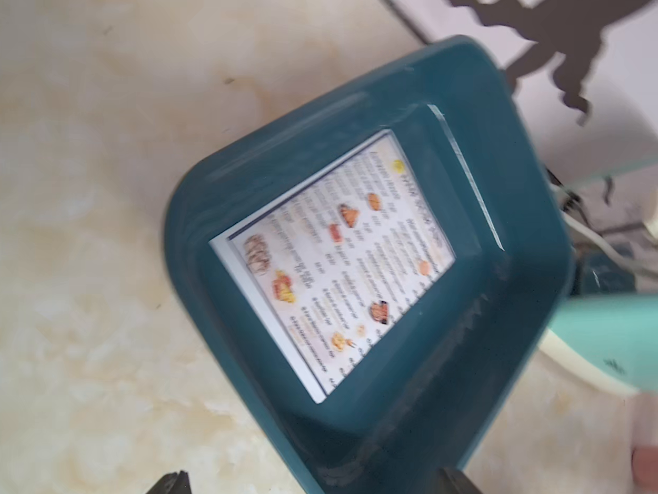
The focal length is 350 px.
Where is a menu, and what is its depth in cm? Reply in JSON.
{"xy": [341, 252], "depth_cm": 30.0}
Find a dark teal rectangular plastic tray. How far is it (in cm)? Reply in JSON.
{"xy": [401, 421], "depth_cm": 30.3}
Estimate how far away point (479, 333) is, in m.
0.354
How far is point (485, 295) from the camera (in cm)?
38.8
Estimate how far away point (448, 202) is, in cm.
37.1
